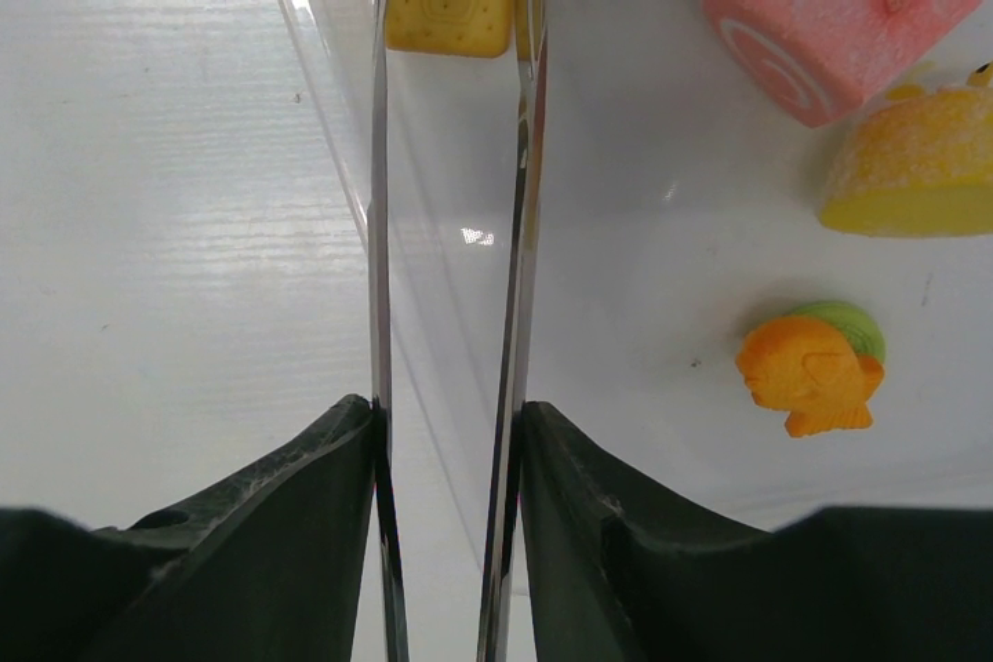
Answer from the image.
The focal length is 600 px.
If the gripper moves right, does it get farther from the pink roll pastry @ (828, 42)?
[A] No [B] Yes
A
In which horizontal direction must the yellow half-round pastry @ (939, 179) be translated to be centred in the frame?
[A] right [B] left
B
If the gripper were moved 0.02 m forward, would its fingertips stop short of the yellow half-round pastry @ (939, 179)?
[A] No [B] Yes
B
